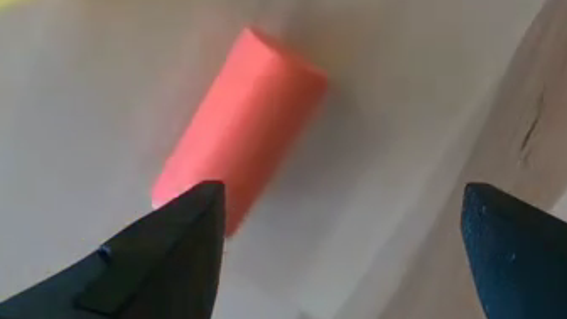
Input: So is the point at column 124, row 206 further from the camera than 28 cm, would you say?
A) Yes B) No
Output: B) No
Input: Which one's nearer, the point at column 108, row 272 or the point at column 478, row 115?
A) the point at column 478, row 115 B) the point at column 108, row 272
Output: B) the point at column 108, row 272
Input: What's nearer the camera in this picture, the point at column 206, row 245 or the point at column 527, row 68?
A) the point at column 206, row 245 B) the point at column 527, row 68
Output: A) the point at column 206, row 245
